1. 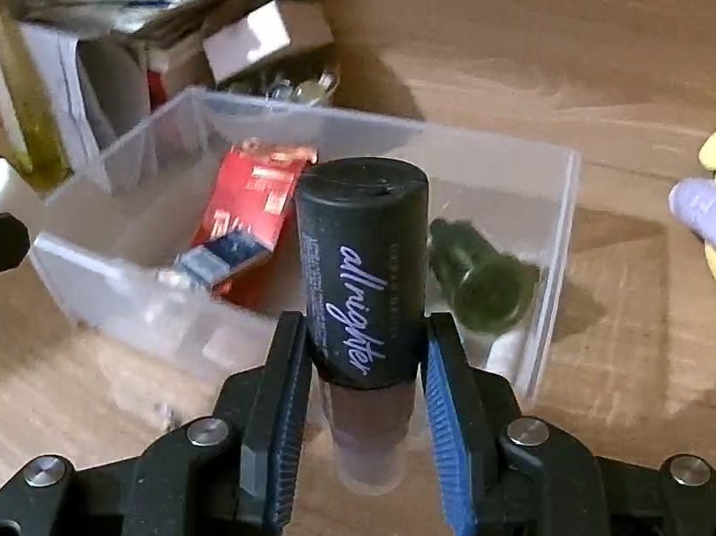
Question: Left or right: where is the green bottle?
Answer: left

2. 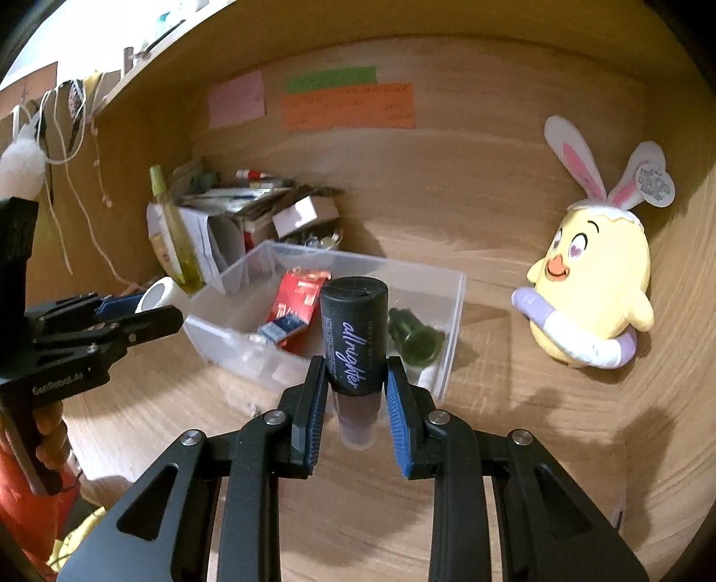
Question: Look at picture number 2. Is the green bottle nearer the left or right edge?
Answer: left

